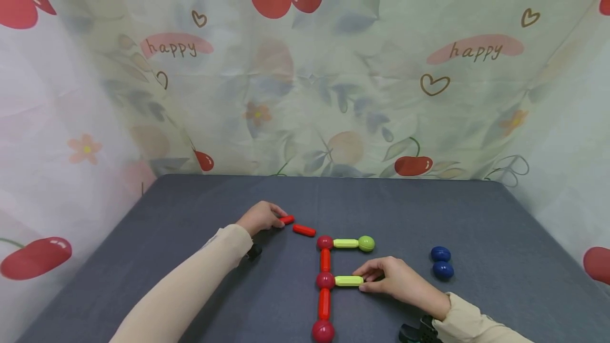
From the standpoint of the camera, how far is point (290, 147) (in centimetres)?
67.7

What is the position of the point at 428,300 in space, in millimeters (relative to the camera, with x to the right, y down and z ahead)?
(178, 206, 340)

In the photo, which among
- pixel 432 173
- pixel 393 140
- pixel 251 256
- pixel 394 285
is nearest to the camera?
pixel 394 285

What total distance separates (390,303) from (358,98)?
1.571 ft

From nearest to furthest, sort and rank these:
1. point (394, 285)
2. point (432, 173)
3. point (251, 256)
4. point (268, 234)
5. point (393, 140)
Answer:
point (394, 285) < point (251, 256) < point (268, 234) < point (393, 140) < point (432, 173)

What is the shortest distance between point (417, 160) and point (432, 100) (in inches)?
7.44

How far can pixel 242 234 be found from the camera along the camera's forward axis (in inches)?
15.71

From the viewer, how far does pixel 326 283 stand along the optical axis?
42.9 cm

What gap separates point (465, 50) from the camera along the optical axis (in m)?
0.45

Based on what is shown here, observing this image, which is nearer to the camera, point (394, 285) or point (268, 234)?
point (394, 285)

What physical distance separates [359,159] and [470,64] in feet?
1.09

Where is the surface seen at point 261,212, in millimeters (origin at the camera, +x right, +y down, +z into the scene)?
(-84, 90, 469)

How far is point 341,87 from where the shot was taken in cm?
54.8

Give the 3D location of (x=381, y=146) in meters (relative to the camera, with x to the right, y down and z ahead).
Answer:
(0.205, -0.073, 0.630)

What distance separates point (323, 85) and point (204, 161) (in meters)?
0.41

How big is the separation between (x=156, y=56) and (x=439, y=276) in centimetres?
75.8

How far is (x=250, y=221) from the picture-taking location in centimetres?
43.9

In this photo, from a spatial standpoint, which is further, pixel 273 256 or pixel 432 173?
pixel 432 173

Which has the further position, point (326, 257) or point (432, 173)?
point (432, 173)

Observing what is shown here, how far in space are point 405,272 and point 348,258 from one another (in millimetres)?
132

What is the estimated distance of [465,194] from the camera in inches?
25.56

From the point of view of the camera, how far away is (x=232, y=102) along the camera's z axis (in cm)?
57.8

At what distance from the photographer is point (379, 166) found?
26.55 inches
